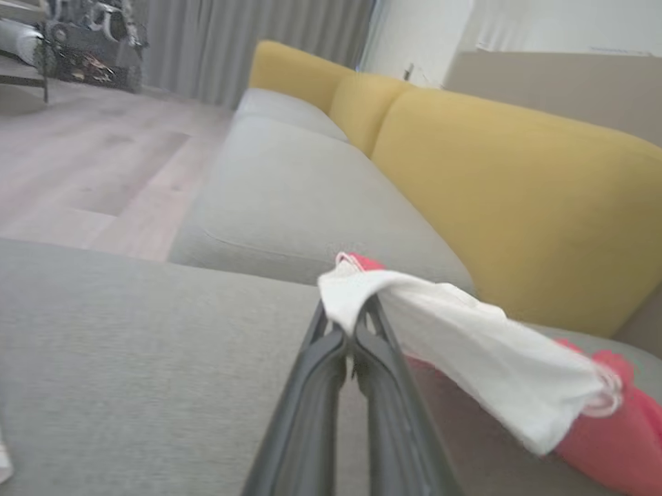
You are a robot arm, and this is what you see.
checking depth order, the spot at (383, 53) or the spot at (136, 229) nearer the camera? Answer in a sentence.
The spot at (136, 229) is the nearer one.
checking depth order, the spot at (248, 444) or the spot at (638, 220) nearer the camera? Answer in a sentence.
The spot at (248, 444) is the nearer one.
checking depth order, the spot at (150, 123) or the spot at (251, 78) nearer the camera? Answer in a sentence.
The spot at (150, 123) is the nearer one.
